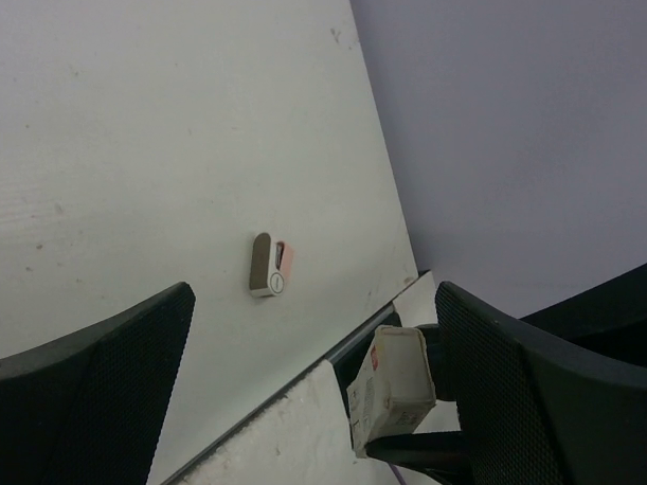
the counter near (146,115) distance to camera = 35.0 cm
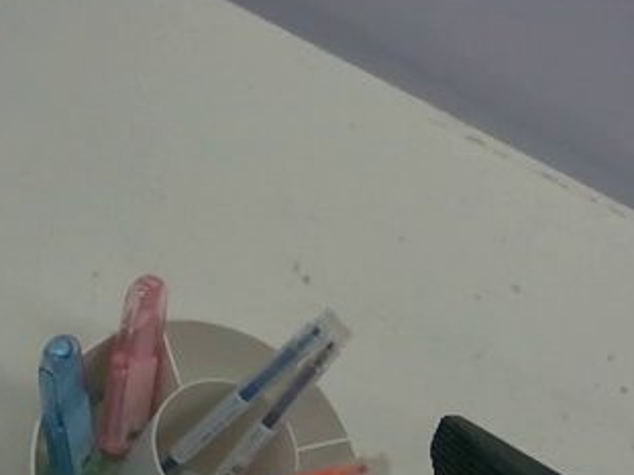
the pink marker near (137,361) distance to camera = 34.0 cm
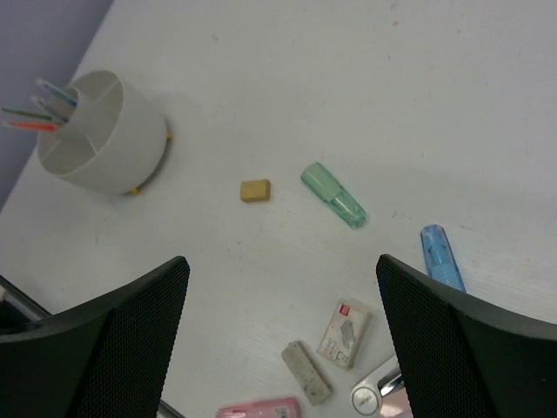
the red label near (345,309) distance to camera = 30.6 cm
